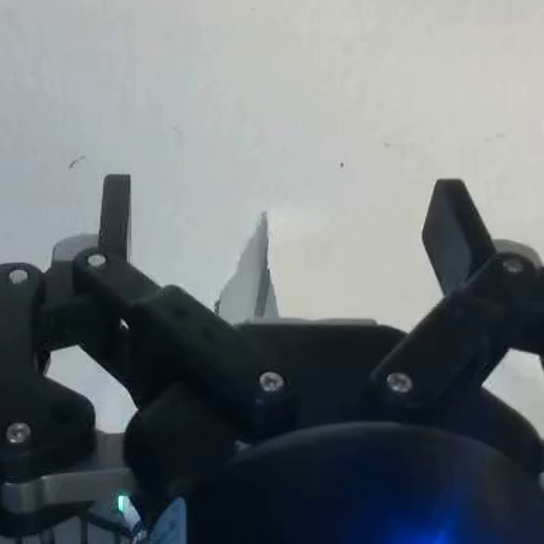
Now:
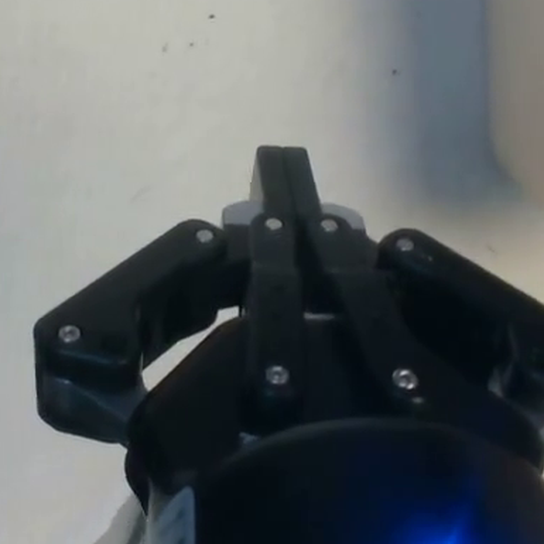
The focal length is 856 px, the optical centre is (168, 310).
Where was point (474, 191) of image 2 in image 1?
out of view
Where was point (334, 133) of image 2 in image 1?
out of view
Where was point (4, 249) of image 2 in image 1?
[84, 24]
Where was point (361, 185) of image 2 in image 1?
out of view
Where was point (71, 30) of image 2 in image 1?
out of view
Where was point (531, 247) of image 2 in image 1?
out of view
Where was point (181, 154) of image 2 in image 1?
out of view
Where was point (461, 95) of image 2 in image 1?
out of view
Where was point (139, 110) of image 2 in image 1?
out of view
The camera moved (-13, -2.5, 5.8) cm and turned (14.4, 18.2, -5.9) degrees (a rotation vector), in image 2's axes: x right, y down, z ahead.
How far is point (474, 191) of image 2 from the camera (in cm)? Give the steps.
In image 1: out of view, so can't triangulate
Depth by eye ≈ 51.9 cm
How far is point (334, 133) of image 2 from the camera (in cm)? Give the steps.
In image 1: out of view, so can't triangulate
Depth by eye ≈ 48.8 cm
